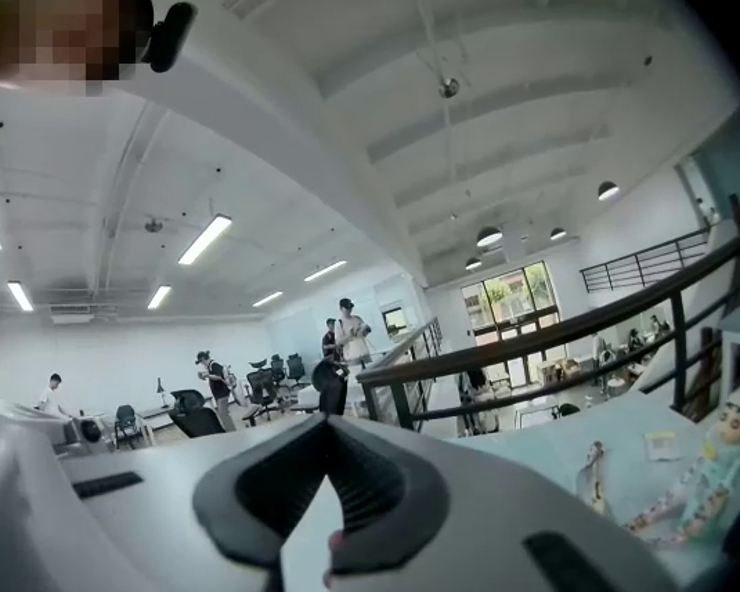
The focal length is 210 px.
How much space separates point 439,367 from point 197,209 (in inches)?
139.62

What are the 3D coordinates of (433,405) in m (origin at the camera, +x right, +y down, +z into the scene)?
(0.761, 1.235, 2.198)

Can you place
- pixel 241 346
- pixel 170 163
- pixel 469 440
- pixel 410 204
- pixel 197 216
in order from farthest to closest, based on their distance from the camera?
1. pixel 241 346
2. pixel 410 204
3. pixel 197 216
4. pixel 170 163
5. pixel 469 440

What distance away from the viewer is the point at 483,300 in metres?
6.314

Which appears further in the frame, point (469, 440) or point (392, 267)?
point (392, 267)

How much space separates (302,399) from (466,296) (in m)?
6.106

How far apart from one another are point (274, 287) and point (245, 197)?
11.794 feet

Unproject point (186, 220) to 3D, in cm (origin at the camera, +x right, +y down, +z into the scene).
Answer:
(-275.0, -124.5, 239.4)

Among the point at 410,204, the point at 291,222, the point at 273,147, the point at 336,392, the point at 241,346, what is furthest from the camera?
the point at 241,346

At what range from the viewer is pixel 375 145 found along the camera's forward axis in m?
2.701

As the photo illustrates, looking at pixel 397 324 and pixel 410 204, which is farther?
pixel 397 324

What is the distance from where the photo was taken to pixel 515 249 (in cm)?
547.9

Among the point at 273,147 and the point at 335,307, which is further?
the point at 335,307

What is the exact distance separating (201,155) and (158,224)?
947mm

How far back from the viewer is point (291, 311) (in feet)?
18.986

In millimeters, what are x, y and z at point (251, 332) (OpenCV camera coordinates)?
(-3540, 1072, 5533)

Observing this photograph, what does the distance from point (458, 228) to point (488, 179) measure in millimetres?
1773

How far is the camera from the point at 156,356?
10.272 feet

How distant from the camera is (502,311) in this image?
6107 mm

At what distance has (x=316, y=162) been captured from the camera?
105.2 centimetres

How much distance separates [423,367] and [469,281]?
6344mm

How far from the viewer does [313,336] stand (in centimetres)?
556.0

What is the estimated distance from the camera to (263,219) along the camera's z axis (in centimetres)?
329.3
